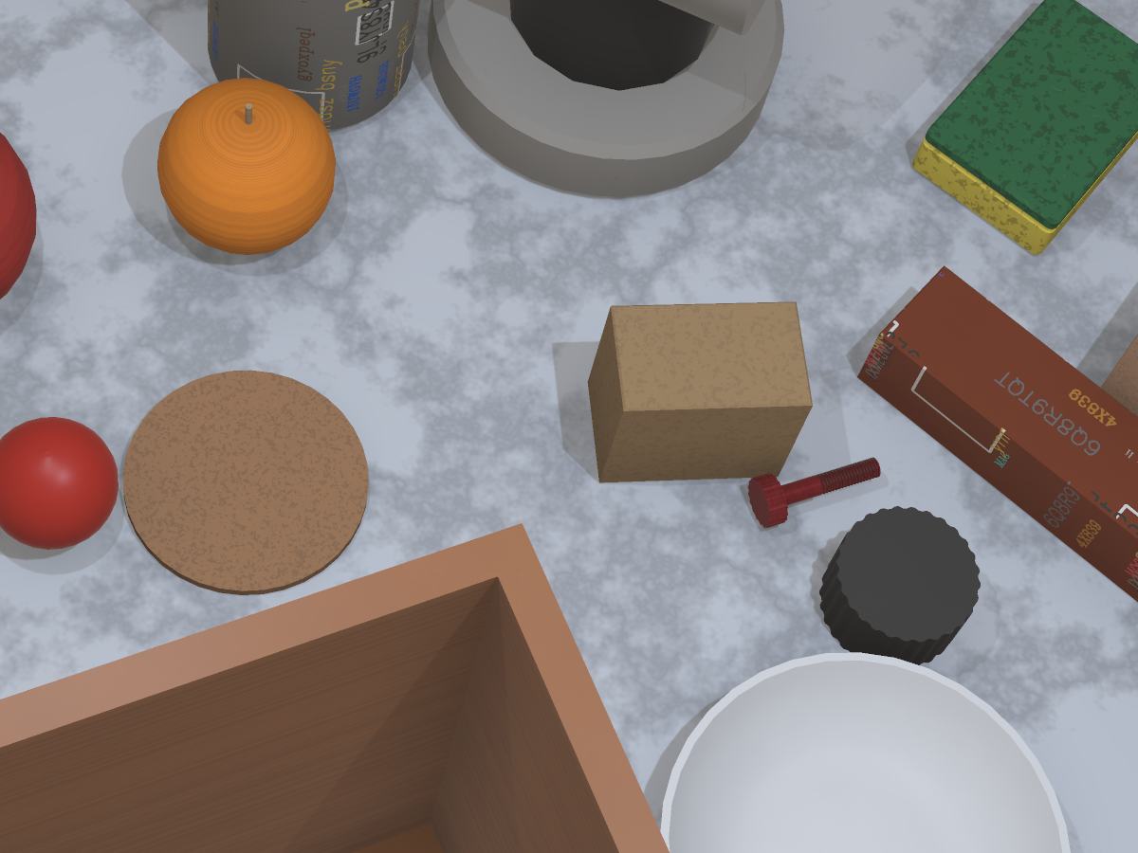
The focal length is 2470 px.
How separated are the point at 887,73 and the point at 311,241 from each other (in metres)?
0.252

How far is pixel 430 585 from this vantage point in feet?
2.136

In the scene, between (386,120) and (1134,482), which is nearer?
(1134,482)

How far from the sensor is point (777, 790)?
86.8 cm

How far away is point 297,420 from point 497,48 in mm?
168

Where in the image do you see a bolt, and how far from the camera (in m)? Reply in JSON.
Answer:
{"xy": [779, 496], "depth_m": 0.904}

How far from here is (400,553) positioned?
0.894m

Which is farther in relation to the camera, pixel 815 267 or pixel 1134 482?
pixel 815 267

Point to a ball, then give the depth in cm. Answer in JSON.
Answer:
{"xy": [55, 482], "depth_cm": 84.0}

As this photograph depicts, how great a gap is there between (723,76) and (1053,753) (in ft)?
0.945

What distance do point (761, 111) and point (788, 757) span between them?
27.0cm

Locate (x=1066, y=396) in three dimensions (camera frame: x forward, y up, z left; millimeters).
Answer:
(918, 11, -185)

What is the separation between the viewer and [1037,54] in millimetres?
999

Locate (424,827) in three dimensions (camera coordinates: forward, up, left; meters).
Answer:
(0.846, -0.137, 0.050)

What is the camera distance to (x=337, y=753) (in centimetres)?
73.5

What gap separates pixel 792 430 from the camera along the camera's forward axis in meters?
0.892

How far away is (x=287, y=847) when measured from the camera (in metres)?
0.802

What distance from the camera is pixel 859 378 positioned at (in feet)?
3.118
